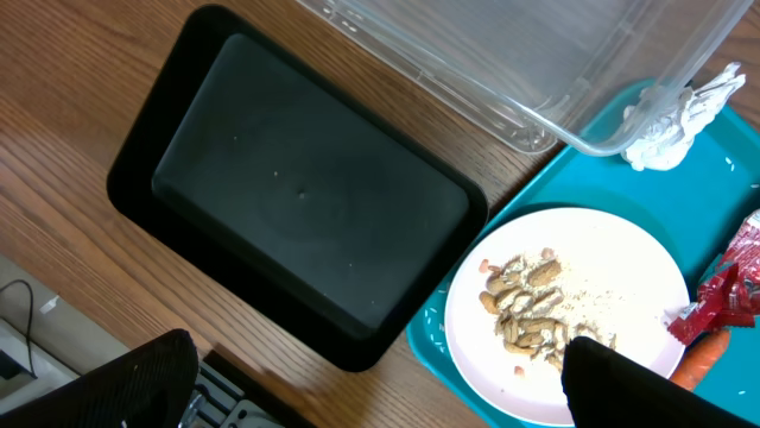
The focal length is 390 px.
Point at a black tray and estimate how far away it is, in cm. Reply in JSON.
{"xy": [265, 176], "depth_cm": 33.7}
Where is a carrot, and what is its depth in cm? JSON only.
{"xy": [705, 352], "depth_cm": 29.9}
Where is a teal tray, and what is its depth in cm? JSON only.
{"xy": [701, 196], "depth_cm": 29.6}
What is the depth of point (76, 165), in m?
0.357
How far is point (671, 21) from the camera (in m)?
0.281
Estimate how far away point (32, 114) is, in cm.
35.4
